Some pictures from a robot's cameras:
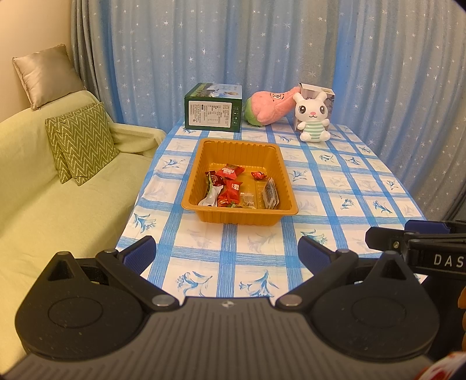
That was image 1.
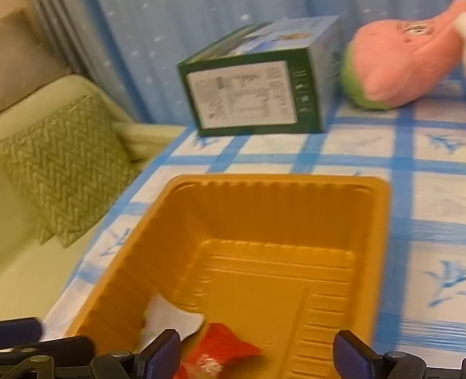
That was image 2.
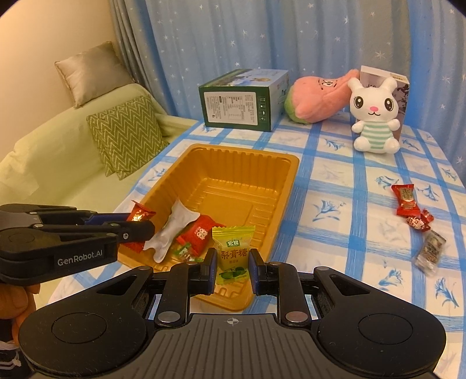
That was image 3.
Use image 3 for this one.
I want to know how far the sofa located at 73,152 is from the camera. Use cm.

97.8 cm

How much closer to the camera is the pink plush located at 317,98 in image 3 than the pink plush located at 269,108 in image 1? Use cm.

28.2 cm

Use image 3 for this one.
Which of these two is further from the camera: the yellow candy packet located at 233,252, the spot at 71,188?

The spot at 71,188

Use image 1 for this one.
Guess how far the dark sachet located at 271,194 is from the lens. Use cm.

45.9 cm

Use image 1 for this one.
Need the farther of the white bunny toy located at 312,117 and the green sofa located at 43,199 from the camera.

The green sofa

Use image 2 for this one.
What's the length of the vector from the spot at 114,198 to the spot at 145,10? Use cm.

64.3 cm

